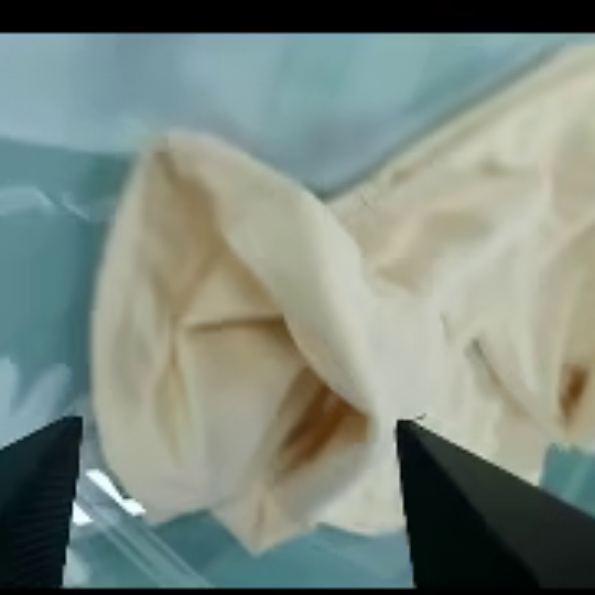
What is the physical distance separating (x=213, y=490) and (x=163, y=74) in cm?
15.7

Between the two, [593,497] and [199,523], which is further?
[593,497]

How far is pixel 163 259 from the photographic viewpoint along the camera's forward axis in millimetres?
281

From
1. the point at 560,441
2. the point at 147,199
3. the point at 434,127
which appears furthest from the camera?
the point at 560,441

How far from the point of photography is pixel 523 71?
1.330 feet

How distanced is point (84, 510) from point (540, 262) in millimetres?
293

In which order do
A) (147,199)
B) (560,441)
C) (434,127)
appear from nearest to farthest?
(147,199)
(434,127)
(560,441)

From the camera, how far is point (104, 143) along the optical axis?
0.847ft

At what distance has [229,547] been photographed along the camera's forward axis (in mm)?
358

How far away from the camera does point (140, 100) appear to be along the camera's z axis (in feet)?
0.865

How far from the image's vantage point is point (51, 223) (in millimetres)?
252

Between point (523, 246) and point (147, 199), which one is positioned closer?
point (147, 199)

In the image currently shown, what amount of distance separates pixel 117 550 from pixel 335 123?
0.193 m

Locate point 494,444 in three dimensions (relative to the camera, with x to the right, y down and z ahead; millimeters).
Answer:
(121, 91, 497)

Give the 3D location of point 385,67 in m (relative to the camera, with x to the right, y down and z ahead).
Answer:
(0.036, -0.096, 0.338)

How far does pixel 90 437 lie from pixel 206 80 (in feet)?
0.441

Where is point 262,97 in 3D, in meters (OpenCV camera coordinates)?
(-0.013, -0.075, 0.299)

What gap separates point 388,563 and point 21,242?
0.991 feet

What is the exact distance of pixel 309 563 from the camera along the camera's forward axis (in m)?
0.403

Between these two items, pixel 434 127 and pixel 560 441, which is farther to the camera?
pixel 560 441

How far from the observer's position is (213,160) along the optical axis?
27.6cm

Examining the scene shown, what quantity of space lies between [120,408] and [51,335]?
0.128 feet

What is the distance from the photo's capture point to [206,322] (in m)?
0.286
